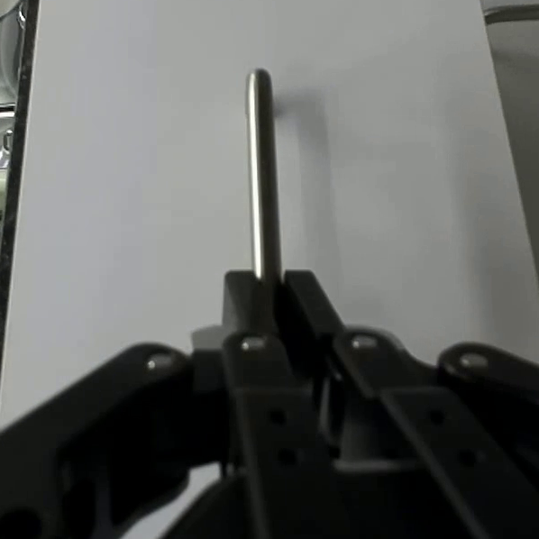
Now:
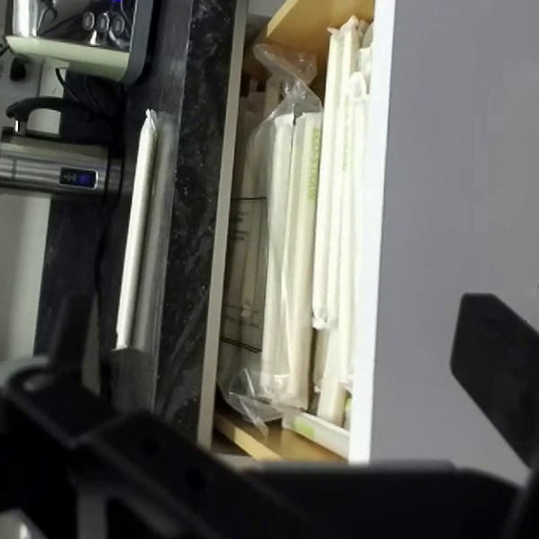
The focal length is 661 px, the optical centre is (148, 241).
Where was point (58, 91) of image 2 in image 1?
hidden
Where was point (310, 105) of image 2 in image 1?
hidden
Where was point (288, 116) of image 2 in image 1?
hidden
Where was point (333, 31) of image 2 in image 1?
hidden
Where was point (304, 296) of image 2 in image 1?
hidden
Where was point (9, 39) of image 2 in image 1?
out of view
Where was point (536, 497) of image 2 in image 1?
on the gripper
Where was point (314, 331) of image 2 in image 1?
hidden
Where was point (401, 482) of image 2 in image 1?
on the gripper
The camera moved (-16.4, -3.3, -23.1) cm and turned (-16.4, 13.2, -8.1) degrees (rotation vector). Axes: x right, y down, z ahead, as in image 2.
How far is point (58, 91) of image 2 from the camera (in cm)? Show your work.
In image 1: hidden, so can't triangulate
Estimated depth ~ 112.1 cm
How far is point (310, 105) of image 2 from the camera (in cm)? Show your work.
In image 1: hidden, so can't triangulate
Estimated depth ~ 51.4 cm
